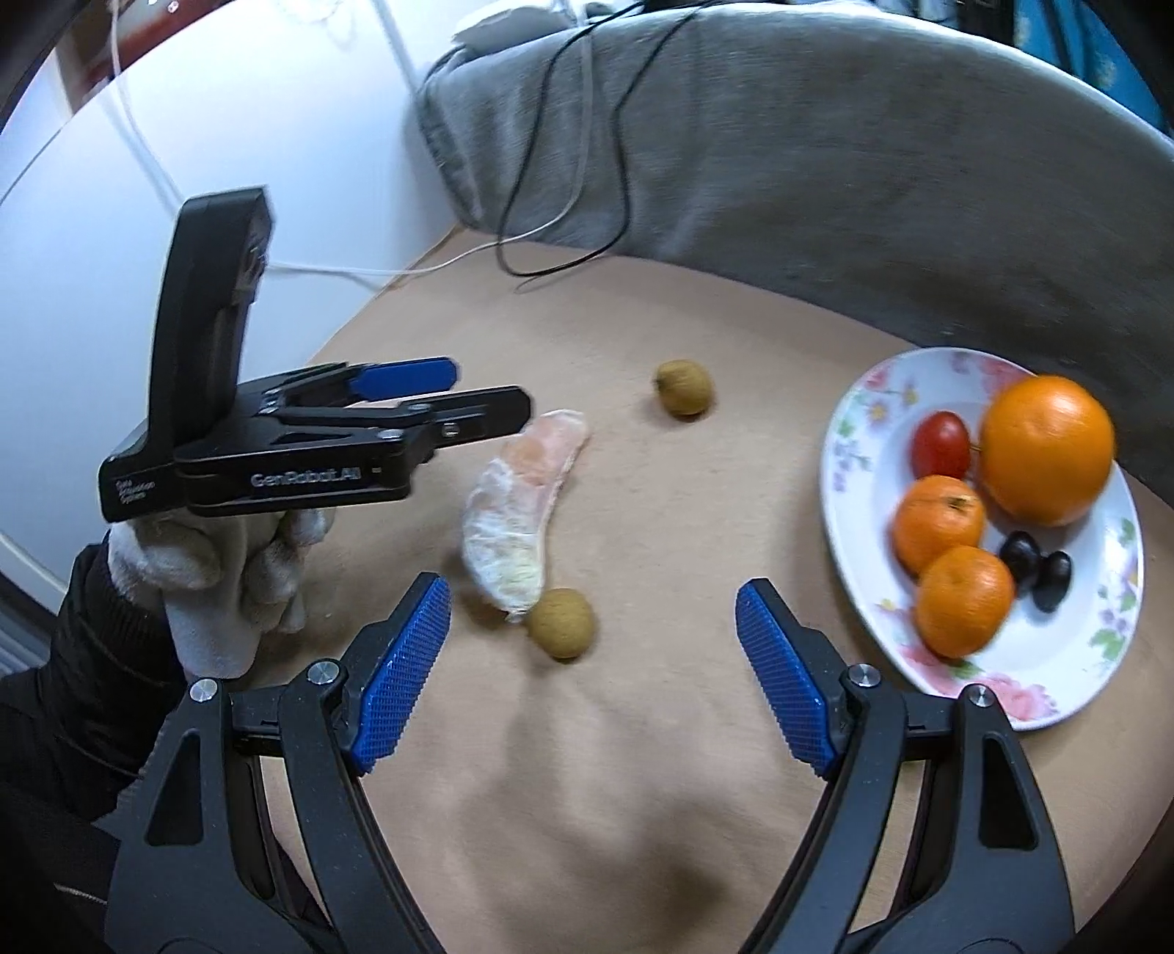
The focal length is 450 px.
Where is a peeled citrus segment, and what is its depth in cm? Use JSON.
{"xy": [511, 501], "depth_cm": 19.9}
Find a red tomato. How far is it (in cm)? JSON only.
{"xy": [939, 439], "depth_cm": 14.9}
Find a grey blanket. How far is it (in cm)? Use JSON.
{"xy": [927, 183], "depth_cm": 14.1}
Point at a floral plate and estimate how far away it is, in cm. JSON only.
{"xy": [862, 461], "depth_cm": 16.2}
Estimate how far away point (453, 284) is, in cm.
38.0
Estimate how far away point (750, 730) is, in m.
0.133
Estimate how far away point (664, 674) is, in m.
0.155
